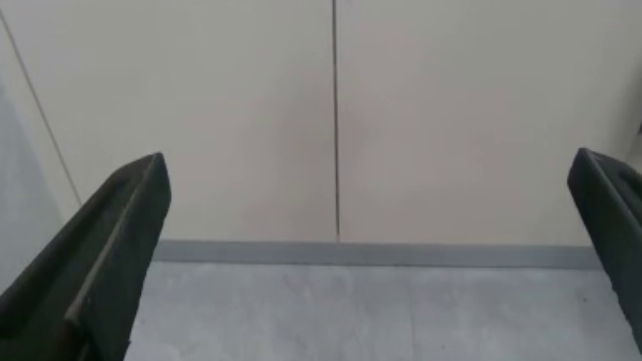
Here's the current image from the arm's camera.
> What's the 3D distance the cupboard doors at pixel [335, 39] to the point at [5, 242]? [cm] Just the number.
52.2
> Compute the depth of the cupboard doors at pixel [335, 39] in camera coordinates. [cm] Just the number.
67.4
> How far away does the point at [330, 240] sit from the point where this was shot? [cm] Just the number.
90.2
